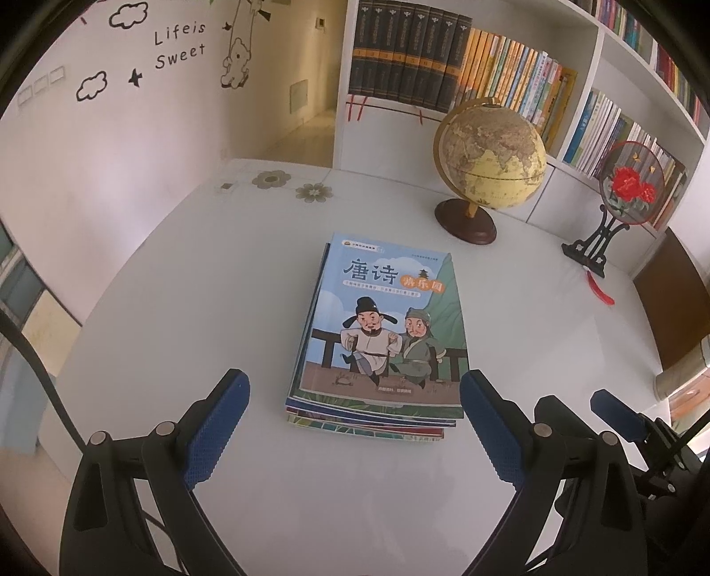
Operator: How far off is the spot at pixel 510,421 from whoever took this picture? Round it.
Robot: 7 cm
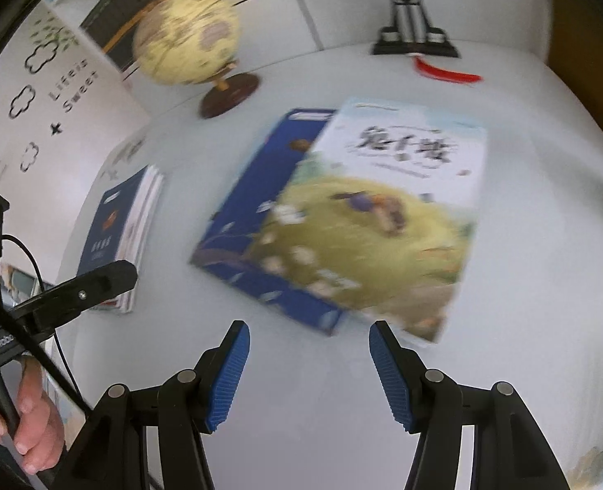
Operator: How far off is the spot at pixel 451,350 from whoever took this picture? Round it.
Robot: 14 cm
